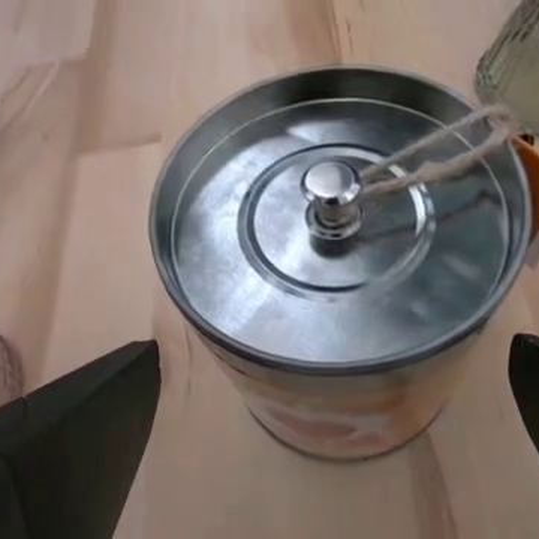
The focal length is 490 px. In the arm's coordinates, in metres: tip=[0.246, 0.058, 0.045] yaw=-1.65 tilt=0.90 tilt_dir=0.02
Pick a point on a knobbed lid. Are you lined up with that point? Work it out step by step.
Knobbed lid: at (333, 190)
Where the gripper would land, going straight down: (340, 355)
Error right in the picture ≈ 0.000 m
Error up in the picture ≈ 0.022 m
Picture right, in the arm's axes = (cos(yaw), sin(yaw)) = (cos(-1.65), sin(-1.65)) = (-0.079, -0.997)
Picture up, in the arm's axes = (-sin(yaw), cos(yaw)) = (0.997, -0.079)
Move = error right * picture right + error up * picture up = 0.000 * (-0.079, -0.997) + 0.022 * (0.997, -0.079) = (0.022, -0.002) m
New position = tip + move = (0.246, 0.058) + (0.022, -0.002) = (0.268, 0.056) m
Distance to move = sqrt(0.022^2 + (-0.002)^2) = 0.022 m
Lined up (within 0.02 m)? 0.022 >= 0.02, so no
